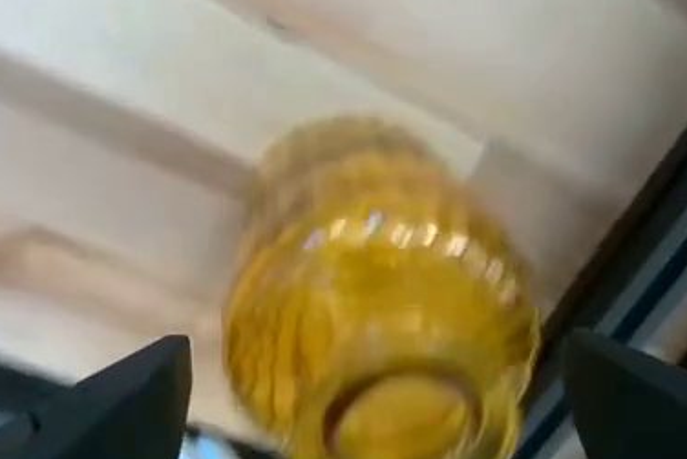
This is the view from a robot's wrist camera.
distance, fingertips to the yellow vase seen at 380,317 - 2.1 centimetres.
